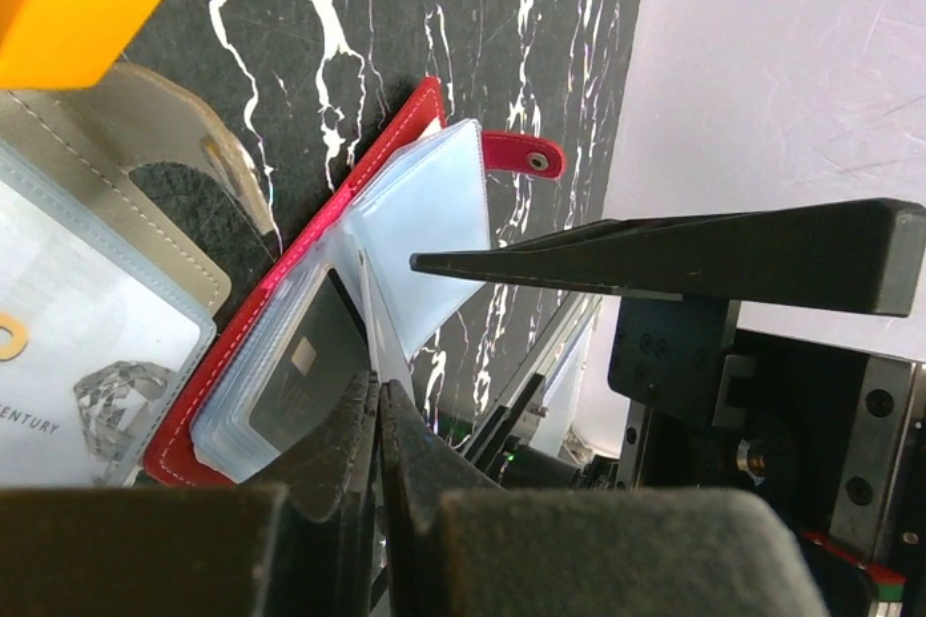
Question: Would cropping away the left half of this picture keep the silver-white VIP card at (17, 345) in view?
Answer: No.

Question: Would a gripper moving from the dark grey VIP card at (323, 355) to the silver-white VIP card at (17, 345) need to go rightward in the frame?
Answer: No.

